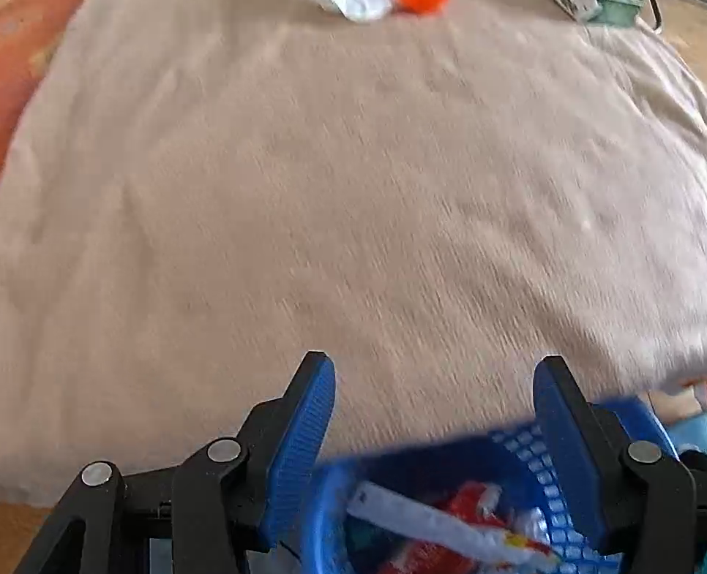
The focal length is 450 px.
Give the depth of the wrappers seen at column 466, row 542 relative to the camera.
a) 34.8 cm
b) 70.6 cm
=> a
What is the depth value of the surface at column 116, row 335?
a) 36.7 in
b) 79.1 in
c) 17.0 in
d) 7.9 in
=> d
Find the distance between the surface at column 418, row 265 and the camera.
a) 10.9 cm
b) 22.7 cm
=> b
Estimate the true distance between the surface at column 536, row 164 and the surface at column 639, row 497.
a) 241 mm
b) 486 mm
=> a
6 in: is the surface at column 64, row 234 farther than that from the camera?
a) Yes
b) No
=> a
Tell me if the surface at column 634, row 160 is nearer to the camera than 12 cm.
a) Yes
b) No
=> b
